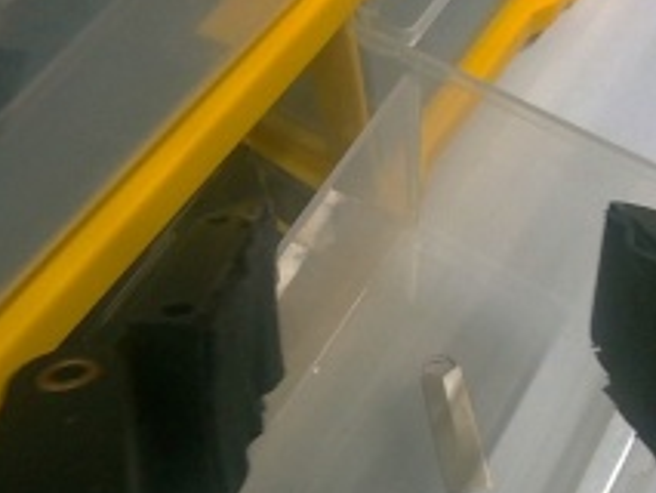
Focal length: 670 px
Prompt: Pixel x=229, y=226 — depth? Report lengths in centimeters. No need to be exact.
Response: 10 centimeters

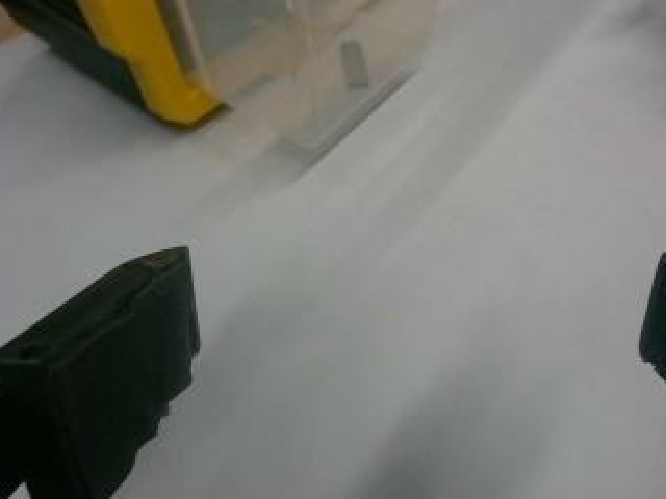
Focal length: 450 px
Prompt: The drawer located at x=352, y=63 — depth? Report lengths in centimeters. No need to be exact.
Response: 21 centimeters

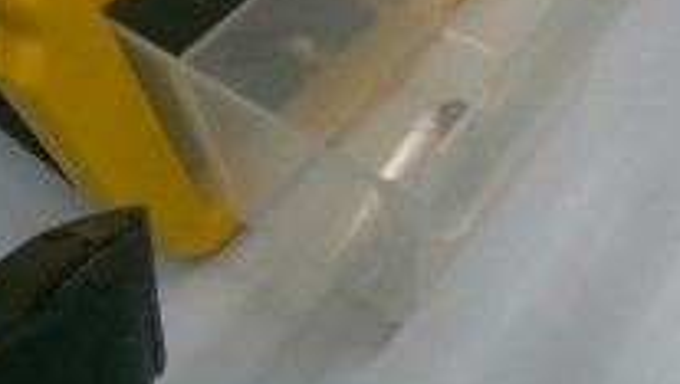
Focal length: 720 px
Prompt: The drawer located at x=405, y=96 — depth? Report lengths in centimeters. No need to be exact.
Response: 30 centimeters

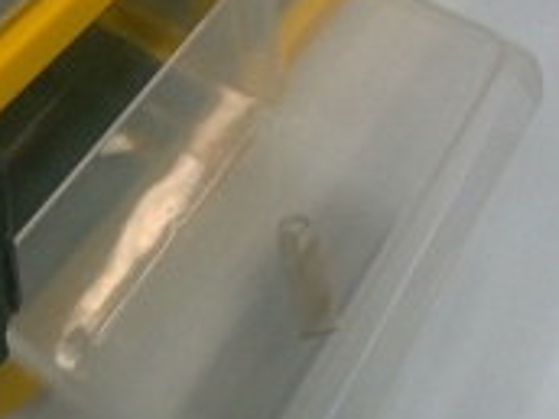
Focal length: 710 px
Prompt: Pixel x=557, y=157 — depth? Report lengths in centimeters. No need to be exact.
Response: 27 centimeters

